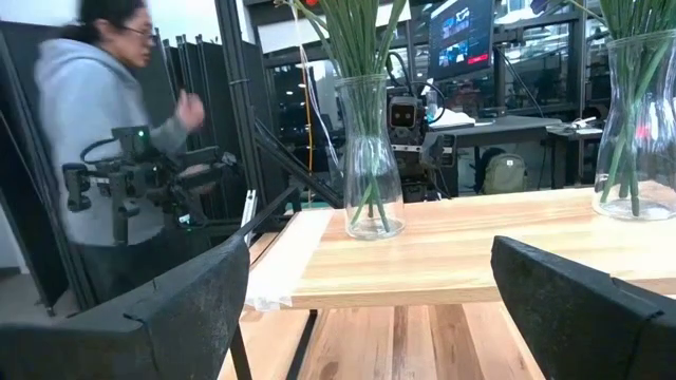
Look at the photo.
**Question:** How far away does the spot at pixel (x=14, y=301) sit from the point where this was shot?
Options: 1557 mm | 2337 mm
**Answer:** 2337 mm

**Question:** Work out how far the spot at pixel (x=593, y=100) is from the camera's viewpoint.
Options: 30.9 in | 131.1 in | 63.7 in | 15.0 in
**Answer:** 131.1 in

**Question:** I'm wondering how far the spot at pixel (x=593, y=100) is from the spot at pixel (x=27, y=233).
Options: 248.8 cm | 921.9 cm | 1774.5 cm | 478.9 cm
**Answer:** 478.9 cm

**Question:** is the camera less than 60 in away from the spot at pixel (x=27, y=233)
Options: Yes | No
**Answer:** No

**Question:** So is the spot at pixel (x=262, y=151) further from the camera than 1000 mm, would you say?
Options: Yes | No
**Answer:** No

